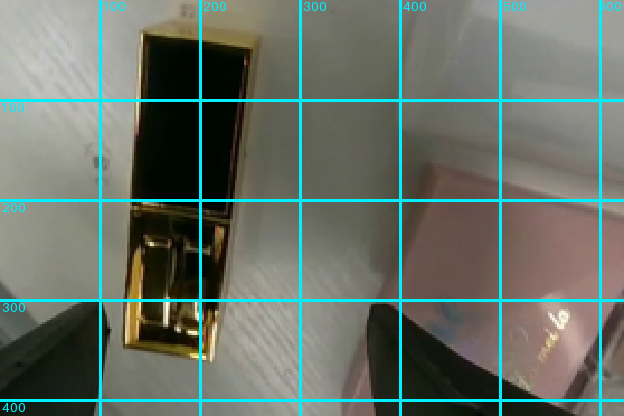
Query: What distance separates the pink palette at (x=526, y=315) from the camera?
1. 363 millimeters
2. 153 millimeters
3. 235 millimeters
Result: 2
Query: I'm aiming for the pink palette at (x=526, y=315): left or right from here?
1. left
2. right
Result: 2
